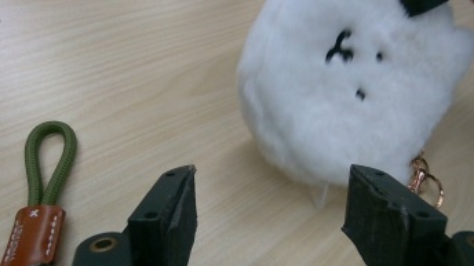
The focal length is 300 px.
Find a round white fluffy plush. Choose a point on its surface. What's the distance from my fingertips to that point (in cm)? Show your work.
Where the fingertips would meet: pixel (273, 185), depth ≈ 11.4 cm
Round white fluffy plush: pixel (343, 106), depth ≈ 17.1 cm
Forward = object depth - fingertip depth = 17.1 - 11.4 = 5.7 cm
Right of the fingertips ≈ 4.5 cm
Down from the fingertips ≈ -4.1 cm
Distance = √(forward² + right² + down²) = √(5.7² + 4.5² + (-4.1)²) = 8.3 cm
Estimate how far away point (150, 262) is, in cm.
7.0
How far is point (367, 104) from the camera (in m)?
0.17
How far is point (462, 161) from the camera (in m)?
0.26
